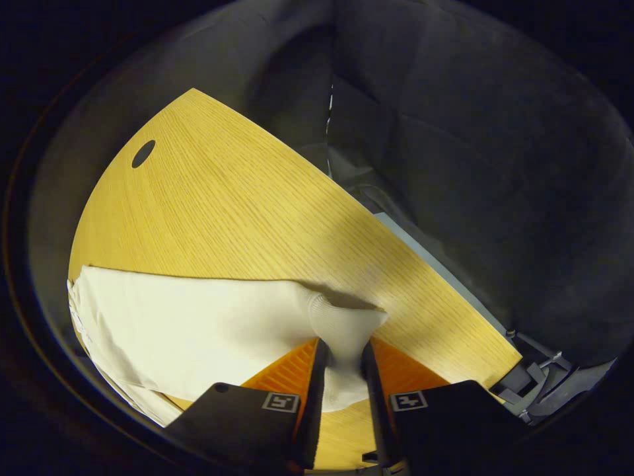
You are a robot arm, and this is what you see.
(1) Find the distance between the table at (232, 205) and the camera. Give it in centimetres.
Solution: Roughly 17.9 centimetres
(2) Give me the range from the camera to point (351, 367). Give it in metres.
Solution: Roughly 0.118 metres
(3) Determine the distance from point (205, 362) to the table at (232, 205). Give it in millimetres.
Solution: Roughly 168 millimetres
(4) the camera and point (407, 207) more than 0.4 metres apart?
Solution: Yes
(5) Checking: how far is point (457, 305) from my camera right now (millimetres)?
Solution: Roughly 131 millimetres
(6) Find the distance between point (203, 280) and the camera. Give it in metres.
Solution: Roughly 0.165 metres
